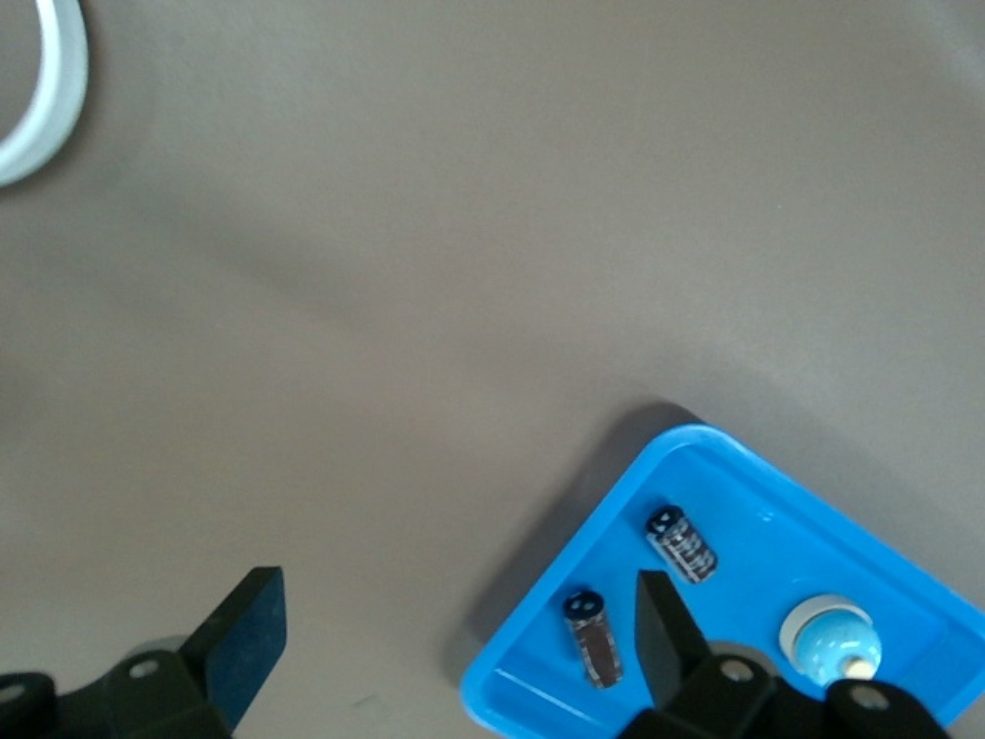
the white curved bracket near (36, 139) forward distance from tips along the gripper's pointing direction: 0.162m
the white curved bracket near (36, 139) vertical offset from gripper line, end-effector frame: Up by 0.173m
left or right from the jaws to the white curved bracket near (36, 139): Left
